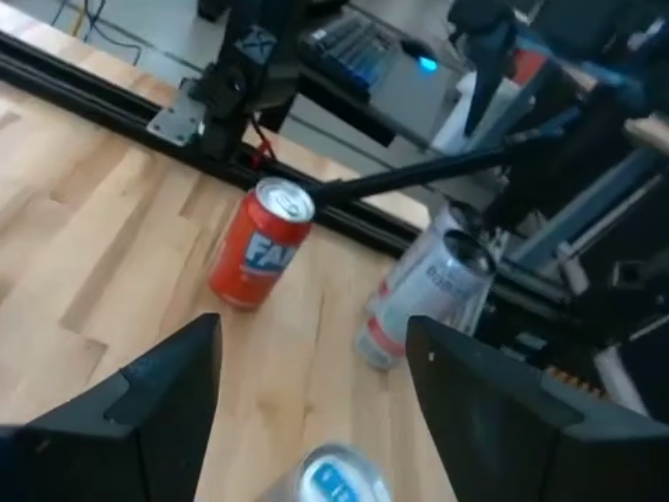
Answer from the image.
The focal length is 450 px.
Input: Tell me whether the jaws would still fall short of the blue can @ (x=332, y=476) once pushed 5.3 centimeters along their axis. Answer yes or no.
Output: yes
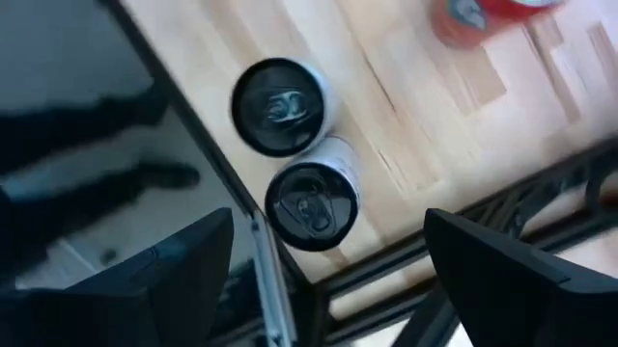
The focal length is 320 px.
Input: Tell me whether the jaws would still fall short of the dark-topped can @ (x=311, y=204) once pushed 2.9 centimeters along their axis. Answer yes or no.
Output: yes
